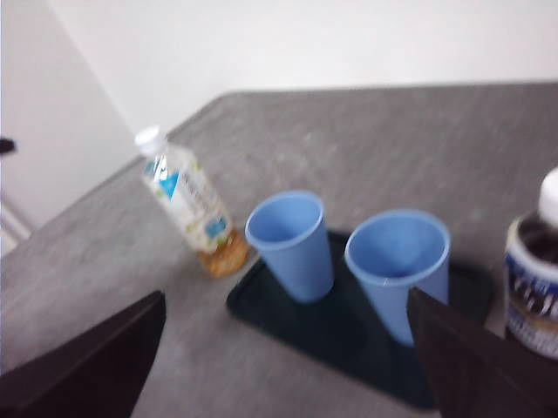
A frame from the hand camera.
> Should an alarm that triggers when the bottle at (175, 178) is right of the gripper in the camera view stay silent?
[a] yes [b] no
[a]
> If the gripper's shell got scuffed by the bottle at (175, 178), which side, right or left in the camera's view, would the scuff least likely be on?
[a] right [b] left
[a]
